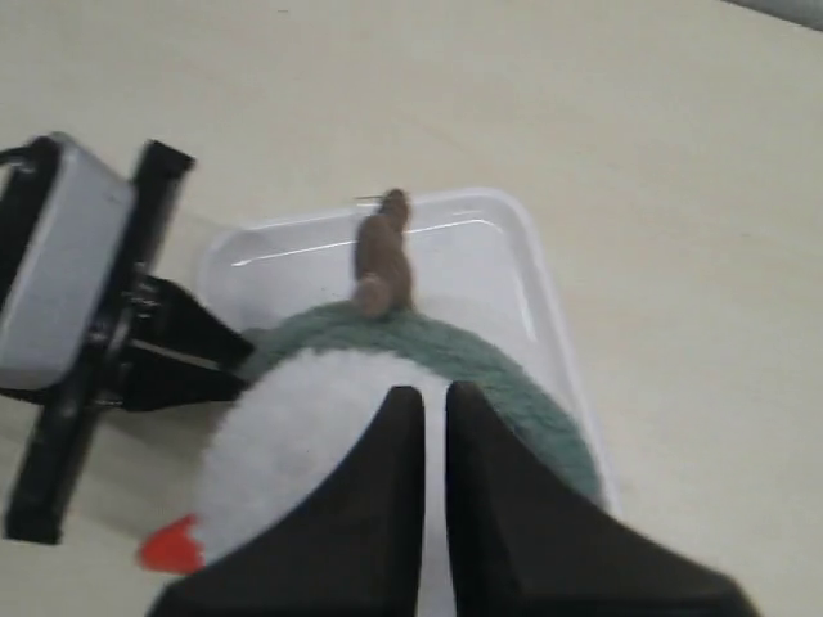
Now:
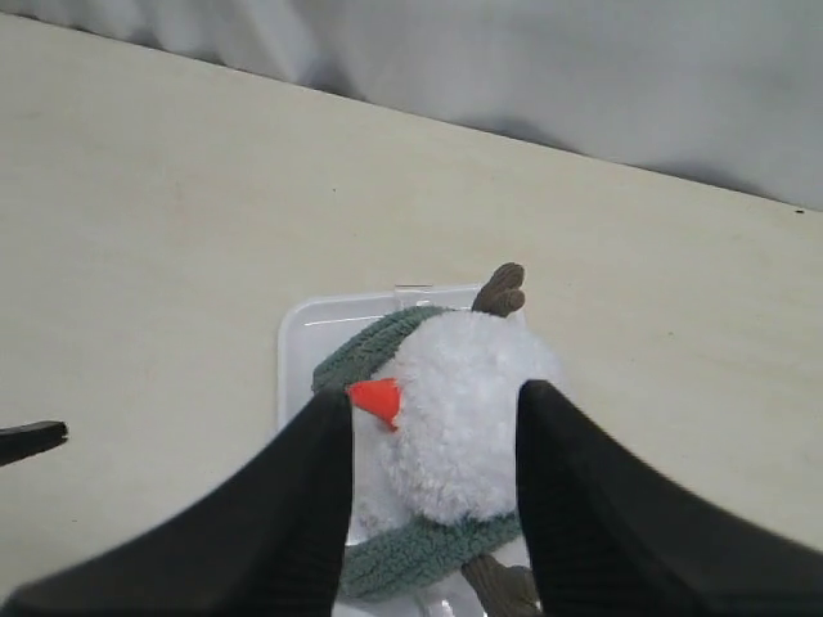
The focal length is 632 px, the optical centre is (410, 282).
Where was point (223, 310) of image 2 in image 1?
hidden
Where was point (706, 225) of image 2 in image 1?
[809, 84]
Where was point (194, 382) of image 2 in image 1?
hidden
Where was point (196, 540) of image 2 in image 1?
on the gripper
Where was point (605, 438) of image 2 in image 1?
on the gripper
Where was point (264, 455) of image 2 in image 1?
on the gripper
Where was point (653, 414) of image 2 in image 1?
[719, 344]
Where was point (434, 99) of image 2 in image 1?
out of view
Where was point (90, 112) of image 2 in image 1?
out of view
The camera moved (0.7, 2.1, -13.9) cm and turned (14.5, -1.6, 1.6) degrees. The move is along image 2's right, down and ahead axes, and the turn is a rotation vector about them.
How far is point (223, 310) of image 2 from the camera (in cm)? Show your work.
Match in image 1: hidden, so can't triangulate
Depth by eye ≈ 52.4 cm
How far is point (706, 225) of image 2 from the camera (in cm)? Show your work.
Match in image 1: (809, 84)
Lens distortion: small
Corrected for the turn = (809, 84) rotated by (-14.5, 1.6, -1.6) degrees = (811, 237)
Parallax in x = 811 - 706 = 105 px
Pixels from centre = 811 - 410 = 401 px
Depth = (focal length * move right - pixels from centre * move ahead) / parallax = (632 * 0.7 - 401 * (-13.9)) / 105 = (442.4 - (-5573.9)) / 105 = 6016.3 / 105 = 57.3 cm
